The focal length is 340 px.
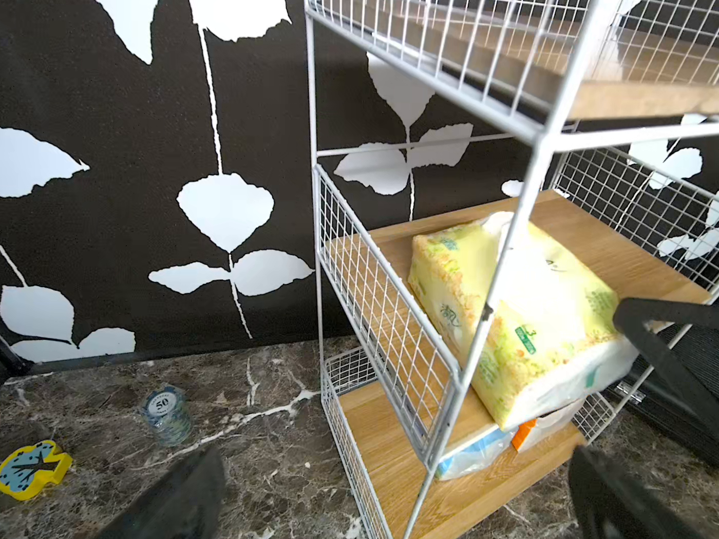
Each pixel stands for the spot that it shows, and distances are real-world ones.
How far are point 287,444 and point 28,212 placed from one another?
0.361 m

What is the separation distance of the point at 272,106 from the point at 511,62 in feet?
1.037

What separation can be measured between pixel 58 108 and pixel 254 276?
243 mm

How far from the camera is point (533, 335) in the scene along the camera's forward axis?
0.597ft

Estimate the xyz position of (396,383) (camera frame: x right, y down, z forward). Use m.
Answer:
(0.024, 0.066, 0.212)

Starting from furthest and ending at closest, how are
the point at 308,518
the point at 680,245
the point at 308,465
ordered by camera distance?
the point at 680,245, the point at 308,465, the point at 308,518

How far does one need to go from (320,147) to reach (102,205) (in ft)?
0.787

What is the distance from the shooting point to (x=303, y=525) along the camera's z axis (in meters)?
0.370

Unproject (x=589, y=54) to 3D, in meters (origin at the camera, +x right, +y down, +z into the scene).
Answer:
(0.056, -0.049, 0.077)

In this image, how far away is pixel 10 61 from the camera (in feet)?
1.066

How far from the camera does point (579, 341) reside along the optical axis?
17.9cm

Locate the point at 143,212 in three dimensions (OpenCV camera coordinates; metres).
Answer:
(-0.237, -0.059, 0.420)

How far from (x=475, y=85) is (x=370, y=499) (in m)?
0.373

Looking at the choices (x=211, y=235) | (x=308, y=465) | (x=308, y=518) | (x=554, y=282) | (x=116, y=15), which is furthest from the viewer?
(x=211, y=235)

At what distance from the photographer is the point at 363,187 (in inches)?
16.86

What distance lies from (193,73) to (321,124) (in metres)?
0.121

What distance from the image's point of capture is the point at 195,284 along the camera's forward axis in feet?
1.602

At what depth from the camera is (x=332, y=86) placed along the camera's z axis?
1.179 feet

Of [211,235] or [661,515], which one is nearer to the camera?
[661,515]

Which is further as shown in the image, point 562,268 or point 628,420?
point 628,420

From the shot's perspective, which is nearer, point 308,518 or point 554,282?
point 554,282

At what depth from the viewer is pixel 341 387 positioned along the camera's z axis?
1.560 feet

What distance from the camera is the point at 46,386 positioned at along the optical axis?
1.587ft
